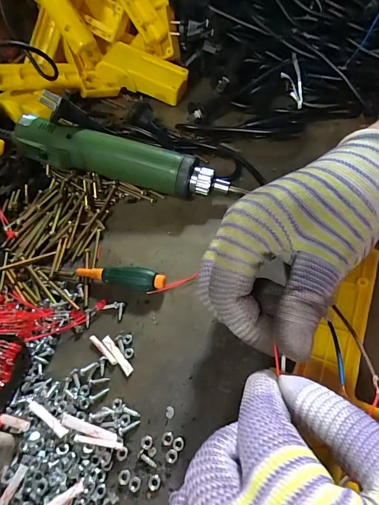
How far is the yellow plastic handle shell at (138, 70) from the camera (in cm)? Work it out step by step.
Edge pixels: (103, 57), (186, 89)
Physical span ≈ 11.4 cm
Apparent span = √((186 - 103)² + (89 - 57)²) = 89 px
Focal length ≈ 330 px
Distance from the camera = focal length × physical span / apparent span = 330 × 11.4 / 89 = 42.3 cm
